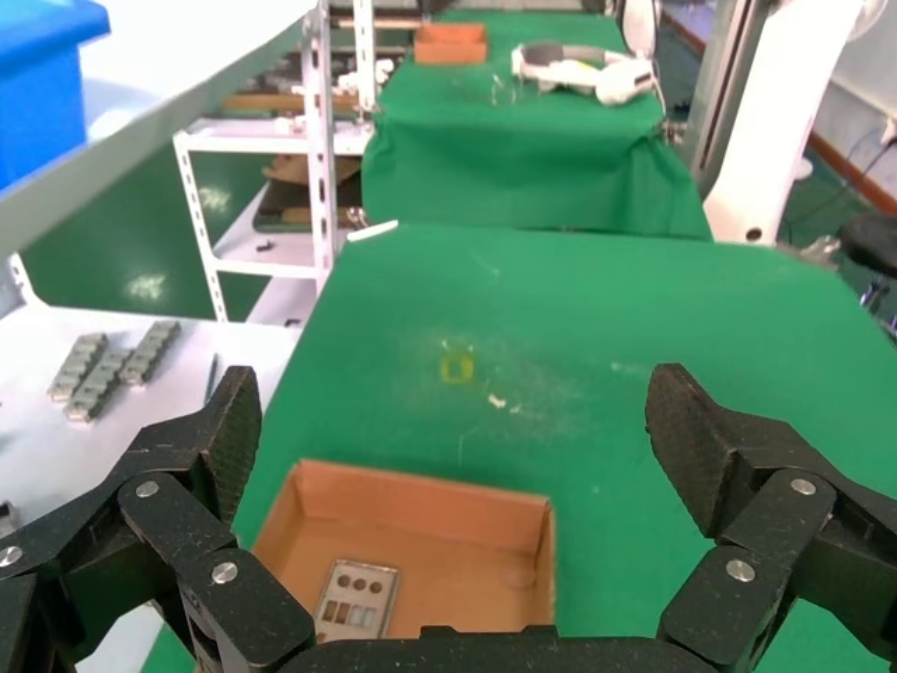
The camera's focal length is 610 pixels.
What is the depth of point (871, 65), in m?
2.695
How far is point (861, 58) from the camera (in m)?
2.751
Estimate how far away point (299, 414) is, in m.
0.526
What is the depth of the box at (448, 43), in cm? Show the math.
Real size ~ 16.6 cm
Edges: (415, 43), (487, 43)
Size in pixels = 487 - 415 = 72 px
Distance = focal length * real size / size in pixels = 610 * 16.6 / 72 = 140.6 cm
